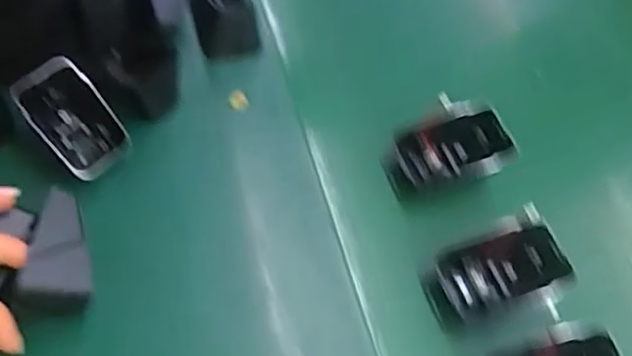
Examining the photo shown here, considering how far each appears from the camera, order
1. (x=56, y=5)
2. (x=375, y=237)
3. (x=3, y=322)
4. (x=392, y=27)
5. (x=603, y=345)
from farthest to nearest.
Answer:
(x=392, y=27) → (x=375, y=237) → (x=56, y=5) → (x=603, y=345) → (x=3, y=322)

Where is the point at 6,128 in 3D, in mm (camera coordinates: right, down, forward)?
(-195, -31, 363)

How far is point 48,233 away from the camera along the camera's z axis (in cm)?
30.8

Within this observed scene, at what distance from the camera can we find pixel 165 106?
16.06 inches

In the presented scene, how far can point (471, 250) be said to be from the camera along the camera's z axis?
37.6 centimetres

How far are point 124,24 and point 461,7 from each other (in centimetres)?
148.4

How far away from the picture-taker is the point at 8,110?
1.183ft

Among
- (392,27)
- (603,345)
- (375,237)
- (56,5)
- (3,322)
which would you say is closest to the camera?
(3,322)

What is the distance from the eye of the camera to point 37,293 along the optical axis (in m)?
0.299

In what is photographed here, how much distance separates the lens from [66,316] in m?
0.313

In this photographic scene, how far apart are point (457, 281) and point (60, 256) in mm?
225

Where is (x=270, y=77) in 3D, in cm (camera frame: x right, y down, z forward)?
(-3.3, -7.2, 43.5)

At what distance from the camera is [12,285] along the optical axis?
0.965 ft

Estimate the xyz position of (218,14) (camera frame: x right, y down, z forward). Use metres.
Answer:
(-0.069, -0.116, 0.424)

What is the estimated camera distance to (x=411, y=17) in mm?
1731

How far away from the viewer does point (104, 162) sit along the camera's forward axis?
14.48 inches

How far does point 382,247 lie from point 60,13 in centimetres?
89.7

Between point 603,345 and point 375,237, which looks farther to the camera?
point 375,237

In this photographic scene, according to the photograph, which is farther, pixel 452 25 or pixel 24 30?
pixel 452 25

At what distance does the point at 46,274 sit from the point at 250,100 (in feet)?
0.624

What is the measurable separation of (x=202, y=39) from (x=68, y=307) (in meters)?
0.209

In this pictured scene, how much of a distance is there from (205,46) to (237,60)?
0.025 meters

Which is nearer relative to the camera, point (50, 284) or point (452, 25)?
point (50, 284)
